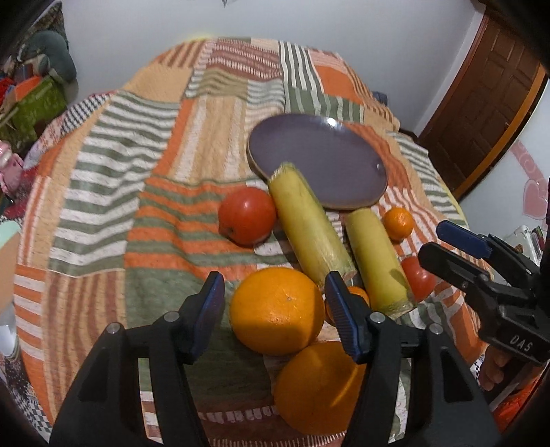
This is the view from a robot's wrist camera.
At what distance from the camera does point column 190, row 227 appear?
About 18.4 cm.
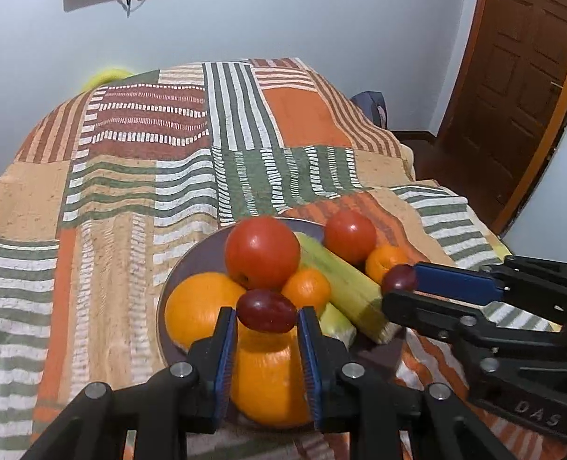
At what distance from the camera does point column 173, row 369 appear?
About 7.3 cm.
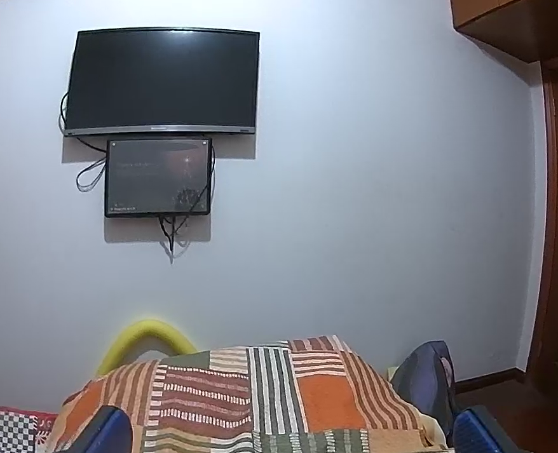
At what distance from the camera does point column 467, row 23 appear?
About 169.8 cm.
